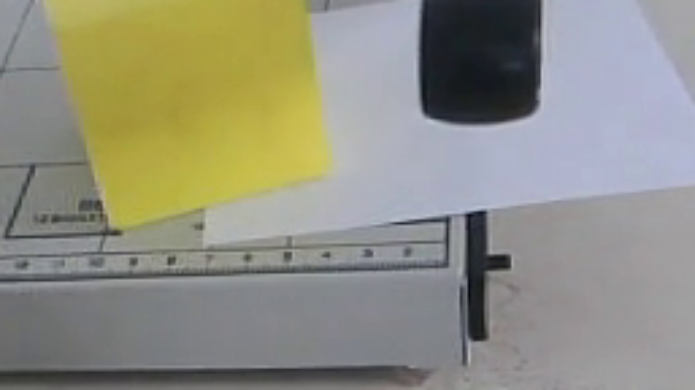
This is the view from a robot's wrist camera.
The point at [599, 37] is 4.0 centimetres above the table.
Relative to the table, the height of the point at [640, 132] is 4.1 centimetres.
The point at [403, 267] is 3.9 centimetres above the table.
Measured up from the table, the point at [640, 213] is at 0.0 centimetres.
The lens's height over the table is 25.1 centimetres.
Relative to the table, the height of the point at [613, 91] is 4.1 centimetres.
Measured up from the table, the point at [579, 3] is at 3.9 centimetres.
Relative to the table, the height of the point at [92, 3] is 9.8 centimetres.
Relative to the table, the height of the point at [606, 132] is 4.1 centimetres.
